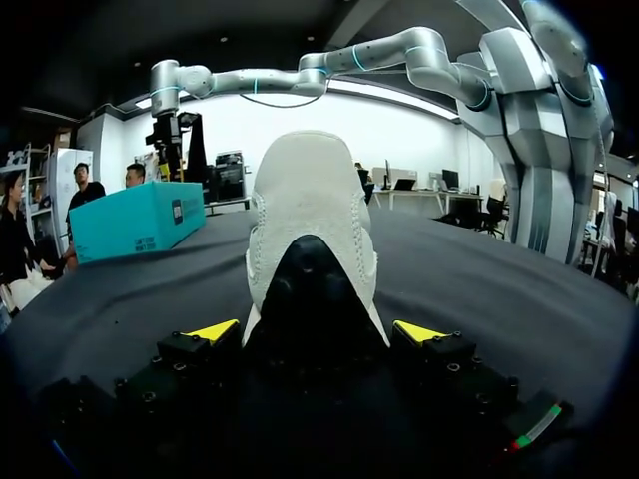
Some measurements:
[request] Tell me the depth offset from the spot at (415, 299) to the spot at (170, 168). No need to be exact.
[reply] How much farther the spot at (170, 168) is than the spot at (415, 299) from the camera: 13 inches.
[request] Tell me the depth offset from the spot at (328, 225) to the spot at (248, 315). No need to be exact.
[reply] How much farther the spot at (248, 315) is than the spot at (328, 225) from the camera: 3 inches.
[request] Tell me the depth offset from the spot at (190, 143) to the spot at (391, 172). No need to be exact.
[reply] How much farther the spot at (391, 172) is than the spot at (190, 143) from the camera: 61 inches.
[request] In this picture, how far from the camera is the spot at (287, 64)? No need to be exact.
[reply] From where the picture was taken, the spot at (287, 64) is about 88 inches away.
